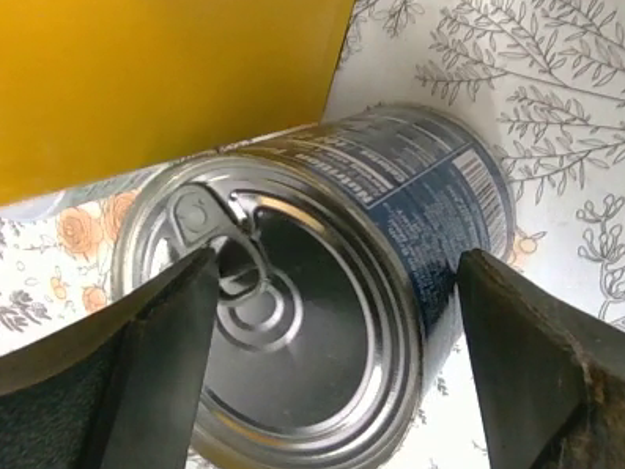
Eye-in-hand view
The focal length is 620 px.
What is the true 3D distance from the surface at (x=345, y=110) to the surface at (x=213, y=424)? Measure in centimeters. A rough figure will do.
13 centimeters
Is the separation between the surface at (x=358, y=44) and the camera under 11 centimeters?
no
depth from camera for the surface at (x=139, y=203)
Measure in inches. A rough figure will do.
6 inches
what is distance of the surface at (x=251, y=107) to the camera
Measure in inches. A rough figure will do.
8 inches
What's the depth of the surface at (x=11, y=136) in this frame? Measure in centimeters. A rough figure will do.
12 centimeters
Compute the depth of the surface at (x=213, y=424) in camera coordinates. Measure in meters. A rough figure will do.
0.16 meters
